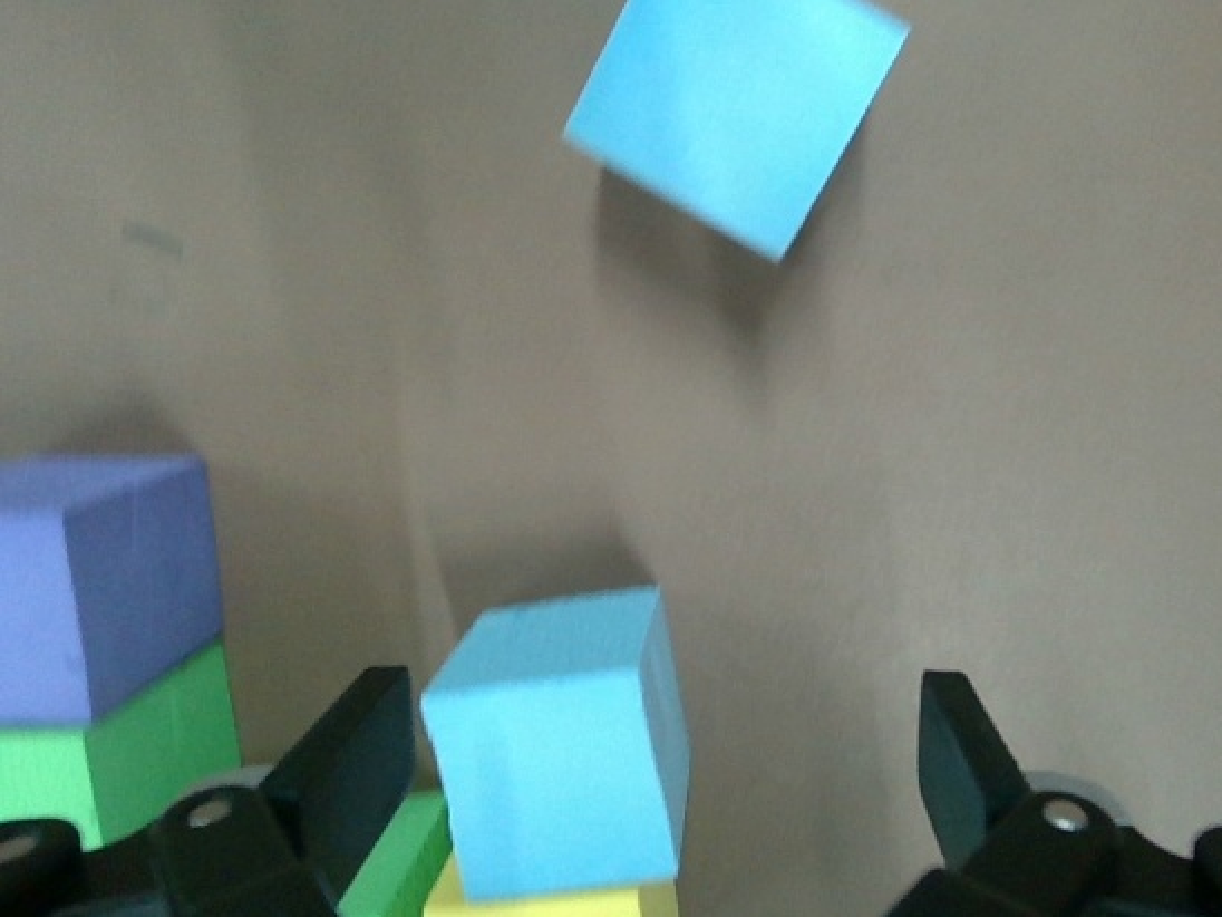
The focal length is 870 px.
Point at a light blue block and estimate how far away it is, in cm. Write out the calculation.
Location: (741, 68)
Edge pixels: (621, 17), (846, 146)
Apparent size = √((846 - 621)² + (146 - 17)²) = 259 px
Actual size ≈ 6.0 cm
Depth = focal length × actual size / apparent size = 870 × 6.0 / 259 = 20.2 cm
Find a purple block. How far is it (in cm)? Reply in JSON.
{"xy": [112, 601], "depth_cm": 23.7}
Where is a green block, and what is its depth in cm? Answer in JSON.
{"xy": [105, 775], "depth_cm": 23.5}
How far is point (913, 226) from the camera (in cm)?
26.1
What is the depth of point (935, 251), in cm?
26.2
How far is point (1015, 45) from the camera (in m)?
0.252
